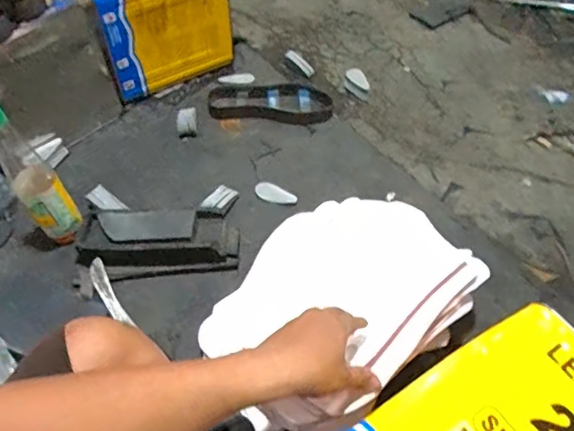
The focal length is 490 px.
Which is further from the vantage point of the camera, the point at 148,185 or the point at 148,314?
the point at 148,185

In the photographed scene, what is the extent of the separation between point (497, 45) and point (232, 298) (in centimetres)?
87.1

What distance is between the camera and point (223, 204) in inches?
31.12

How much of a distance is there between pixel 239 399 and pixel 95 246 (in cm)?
41.7

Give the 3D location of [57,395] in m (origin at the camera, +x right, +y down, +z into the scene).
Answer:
(-0.152, 0.119, 0.322)

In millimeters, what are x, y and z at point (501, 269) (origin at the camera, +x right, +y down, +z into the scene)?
(325, 81, 739)

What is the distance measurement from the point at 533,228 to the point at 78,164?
30.82 inches

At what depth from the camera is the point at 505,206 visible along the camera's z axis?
2.690 feet

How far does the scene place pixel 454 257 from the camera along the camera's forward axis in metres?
0.61

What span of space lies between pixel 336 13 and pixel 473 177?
1.879 feet

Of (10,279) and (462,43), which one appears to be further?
(462,43)

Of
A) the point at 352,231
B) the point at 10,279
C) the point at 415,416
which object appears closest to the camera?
the point at 415,416

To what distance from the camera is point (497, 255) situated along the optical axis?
75.4 cm

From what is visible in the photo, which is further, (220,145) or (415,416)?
(220,145)

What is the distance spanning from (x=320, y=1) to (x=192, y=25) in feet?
1.39

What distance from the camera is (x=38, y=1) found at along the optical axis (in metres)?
0.77

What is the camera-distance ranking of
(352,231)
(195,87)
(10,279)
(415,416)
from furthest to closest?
(195,87) → (10,279) → (352,231) → (415,416)

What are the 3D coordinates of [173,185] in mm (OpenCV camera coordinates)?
(-191, -51, 820)

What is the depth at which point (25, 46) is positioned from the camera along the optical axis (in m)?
0.78

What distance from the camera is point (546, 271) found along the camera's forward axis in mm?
740

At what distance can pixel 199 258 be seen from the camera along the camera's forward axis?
719 mm

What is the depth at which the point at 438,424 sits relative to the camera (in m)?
0.39

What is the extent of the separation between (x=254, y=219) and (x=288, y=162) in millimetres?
136
